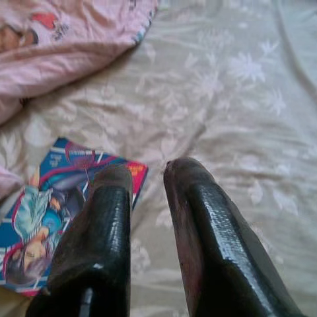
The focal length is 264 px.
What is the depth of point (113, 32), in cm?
55.8
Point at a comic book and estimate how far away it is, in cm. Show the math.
Position in the image: (54, 217)
Endpoints: (14, 289), (109, 154)
Apparent size = √((109 - 14)² + (289 - 154)²) = 165 px
Real size ≈ 20.7 cm
Distance from the camera = focal length × real size / apparent size = 264 × 20.7 / 165 = 33.1 cm
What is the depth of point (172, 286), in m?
0.30
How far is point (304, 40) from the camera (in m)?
0.59
